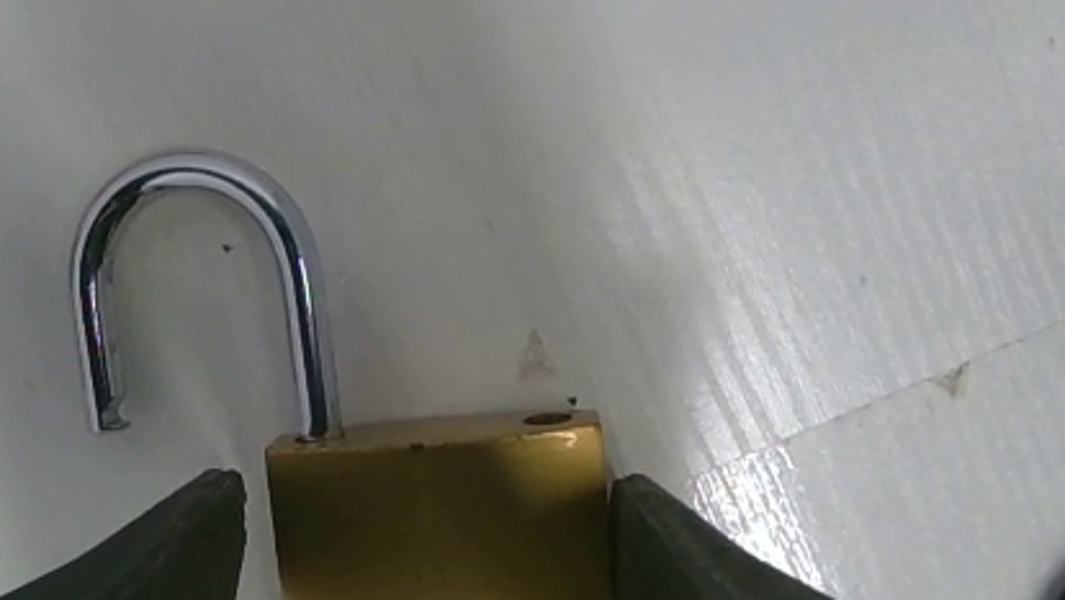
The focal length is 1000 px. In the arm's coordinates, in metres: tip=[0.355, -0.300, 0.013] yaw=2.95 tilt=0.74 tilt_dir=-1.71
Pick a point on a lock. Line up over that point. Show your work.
Lock: pixel (443, 547)
Spot straight below the gripper: (419, 495)
Gap right in the picture ≈ 0.004 m
Gap up in the picture ≈ -0.003 m
Picture right, in the arm's axes = (cos(yaw), sin(yaw)) = (cos(2.95), sin(2.95)) = (-0.982, 0.190)
Picture up, in the arm's axes = (-sin(yaw), cos(yaw)) = (-0.190, -0.982)
Move = gap right · picture right + gap up · picture up = 0.004 · (-0.982, 0.190) + (-0.003) · (-0.190, -0.982) = (-0.003, 0.004) m
Goal = tip + move = (0.355, -0.300) + (-0.003, 0.004) = (0.352, -0.296) m
Distance to move = √((-0.003)² + 0.004²) = 0.005 m
Lined up before moving (within 0.02 m)? 0.005 < 0.02, so yes
